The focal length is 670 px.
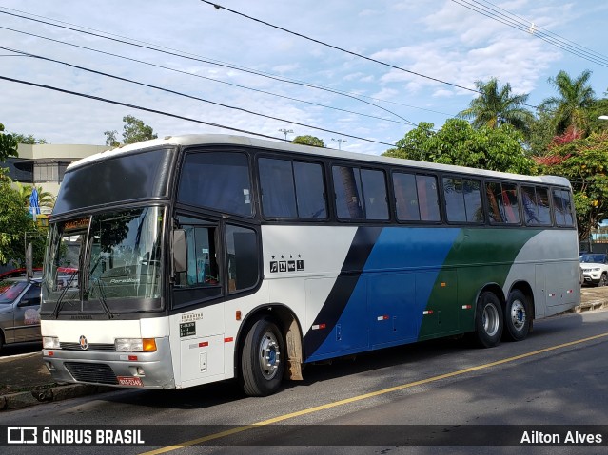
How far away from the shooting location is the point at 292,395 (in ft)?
30.2

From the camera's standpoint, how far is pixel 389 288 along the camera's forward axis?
1133 centimetres

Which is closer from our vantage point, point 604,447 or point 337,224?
point 604,447

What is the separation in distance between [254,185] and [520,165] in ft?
61.4

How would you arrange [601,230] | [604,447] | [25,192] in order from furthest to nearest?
1. [601,230]
2. [25,192]
3. [604,447]

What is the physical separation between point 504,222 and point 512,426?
8.11 metres

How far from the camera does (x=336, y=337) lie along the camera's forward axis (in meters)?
10.2

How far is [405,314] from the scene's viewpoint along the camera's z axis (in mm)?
11639

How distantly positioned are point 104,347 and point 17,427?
4.30 ft

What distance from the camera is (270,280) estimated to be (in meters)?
9.29

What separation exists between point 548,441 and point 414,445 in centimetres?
131

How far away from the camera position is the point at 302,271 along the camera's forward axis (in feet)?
32.2

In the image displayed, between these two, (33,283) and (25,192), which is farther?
(25,192)

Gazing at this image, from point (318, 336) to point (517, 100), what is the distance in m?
39.1

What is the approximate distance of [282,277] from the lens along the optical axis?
9.48m

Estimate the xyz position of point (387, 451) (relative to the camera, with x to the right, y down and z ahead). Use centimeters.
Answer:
(76, 205, 613)

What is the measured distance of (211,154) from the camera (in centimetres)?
895

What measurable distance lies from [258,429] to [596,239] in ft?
192

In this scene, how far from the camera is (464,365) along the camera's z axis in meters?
11.4

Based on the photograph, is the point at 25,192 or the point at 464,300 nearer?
the point at 464,300

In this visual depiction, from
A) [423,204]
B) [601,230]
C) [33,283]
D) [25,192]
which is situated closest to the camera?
[423,204]

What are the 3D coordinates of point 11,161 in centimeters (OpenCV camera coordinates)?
(-2436, -548, 5614)

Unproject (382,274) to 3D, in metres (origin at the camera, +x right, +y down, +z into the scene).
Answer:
(1.30, 0.79, 11.21)
